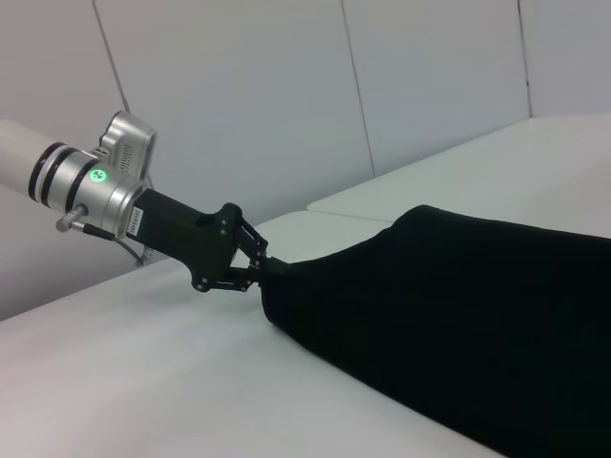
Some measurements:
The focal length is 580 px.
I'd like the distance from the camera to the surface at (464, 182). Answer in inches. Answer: I'd say 33.8 in.
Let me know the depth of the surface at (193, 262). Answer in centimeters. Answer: Estimated at 53.2 cm.
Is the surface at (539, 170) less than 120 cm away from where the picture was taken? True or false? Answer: True
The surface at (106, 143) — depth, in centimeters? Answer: The depth is 57.7 cm.
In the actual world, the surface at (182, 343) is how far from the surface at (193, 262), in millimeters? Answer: Around 76 mm, point to point.
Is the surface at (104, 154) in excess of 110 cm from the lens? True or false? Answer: False
